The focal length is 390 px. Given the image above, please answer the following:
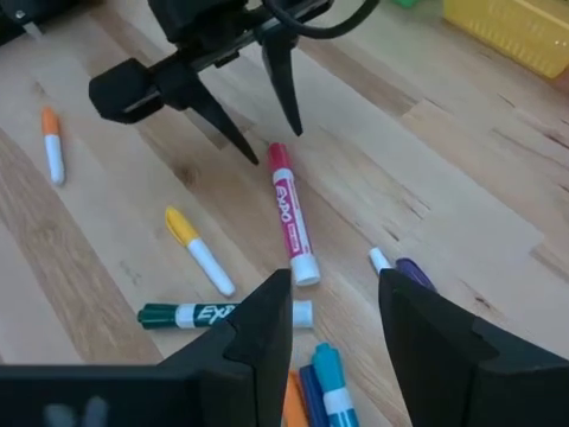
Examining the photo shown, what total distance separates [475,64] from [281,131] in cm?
19.5

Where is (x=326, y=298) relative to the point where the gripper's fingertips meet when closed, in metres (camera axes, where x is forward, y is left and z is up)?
(0.166, -0.016, -0.041)

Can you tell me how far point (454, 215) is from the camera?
0.955ft

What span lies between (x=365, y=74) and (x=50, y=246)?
1.031ft

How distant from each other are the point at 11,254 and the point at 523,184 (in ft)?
1.364

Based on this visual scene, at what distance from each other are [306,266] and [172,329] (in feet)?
0.348

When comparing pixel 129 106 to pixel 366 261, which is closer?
pixel 129 106

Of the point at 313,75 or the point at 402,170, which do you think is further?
the point at 313,75

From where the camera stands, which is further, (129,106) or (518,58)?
(518,58)

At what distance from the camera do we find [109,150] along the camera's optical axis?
0.355 meters

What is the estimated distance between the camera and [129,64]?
0.251 meters

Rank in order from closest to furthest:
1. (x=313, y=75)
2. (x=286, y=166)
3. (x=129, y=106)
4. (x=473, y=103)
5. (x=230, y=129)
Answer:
1. (x=129, y=106)
2. (x=230, y=129)
3. (x=286, y=166)
4. (x=473, y=103)
5. (x=313, y=75)

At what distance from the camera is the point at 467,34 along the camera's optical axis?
37.2 cm

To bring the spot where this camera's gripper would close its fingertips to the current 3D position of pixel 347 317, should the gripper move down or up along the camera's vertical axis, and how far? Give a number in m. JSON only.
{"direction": "down", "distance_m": 0.053}

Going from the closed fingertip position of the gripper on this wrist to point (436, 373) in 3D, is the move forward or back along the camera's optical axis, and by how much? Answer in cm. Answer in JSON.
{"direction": "back", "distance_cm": 3.9}

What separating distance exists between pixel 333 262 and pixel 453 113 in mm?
174

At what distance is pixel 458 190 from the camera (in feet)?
0.984

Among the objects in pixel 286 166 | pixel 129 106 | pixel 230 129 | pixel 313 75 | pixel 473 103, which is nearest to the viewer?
pixel 129 106

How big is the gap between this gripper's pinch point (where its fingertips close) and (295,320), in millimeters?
156

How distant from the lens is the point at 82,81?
399 mm

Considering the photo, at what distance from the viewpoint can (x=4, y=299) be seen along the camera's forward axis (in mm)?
301

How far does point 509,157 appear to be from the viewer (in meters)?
0.308

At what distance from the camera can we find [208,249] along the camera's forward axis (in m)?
0.296

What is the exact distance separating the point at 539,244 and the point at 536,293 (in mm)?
38

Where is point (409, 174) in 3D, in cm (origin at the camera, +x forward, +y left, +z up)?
(31.0, -10.2, 3.1)

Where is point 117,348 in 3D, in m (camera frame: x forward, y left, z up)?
(0.275, 0.118, -0.095)

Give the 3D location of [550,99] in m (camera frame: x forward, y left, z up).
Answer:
(0.328, -0.235, 0.101)
